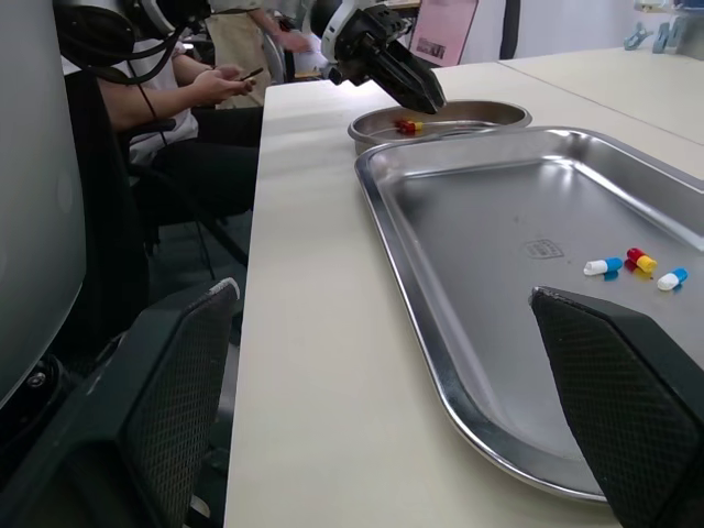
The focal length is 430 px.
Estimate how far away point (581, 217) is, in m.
0.291
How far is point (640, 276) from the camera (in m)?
0.235
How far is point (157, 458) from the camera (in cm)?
6.1
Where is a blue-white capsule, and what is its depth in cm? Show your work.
Position in the image: (609, 264)
Edges: (584, 269), (622, 263)
Size in pixels = sqrt((622 - 584)^2 + (269 - 263)^2) = 38 px
True size: about 2.1 cm
Distance = focal length * true size / size in pixels = 430 * 2.1 / 38 = 23.8 cm
